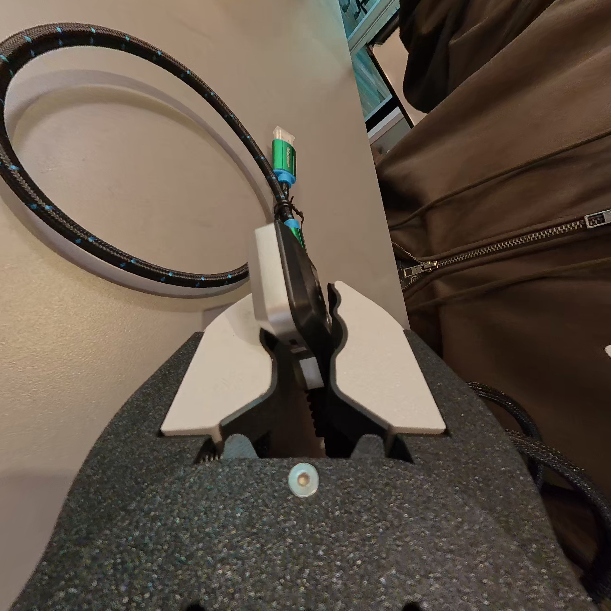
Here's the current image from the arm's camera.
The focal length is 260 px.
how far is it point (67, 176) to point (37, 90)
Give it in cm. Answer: 3.9
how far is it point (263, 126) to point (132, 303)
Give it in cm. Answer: 17.1
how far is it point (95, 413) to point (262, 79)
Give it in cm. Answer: 26.4
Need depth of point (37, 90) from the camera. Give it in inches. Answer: 4.2
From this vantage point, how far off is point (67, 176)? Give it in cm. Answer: 10.6
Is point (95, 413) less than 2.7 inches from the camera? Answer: No
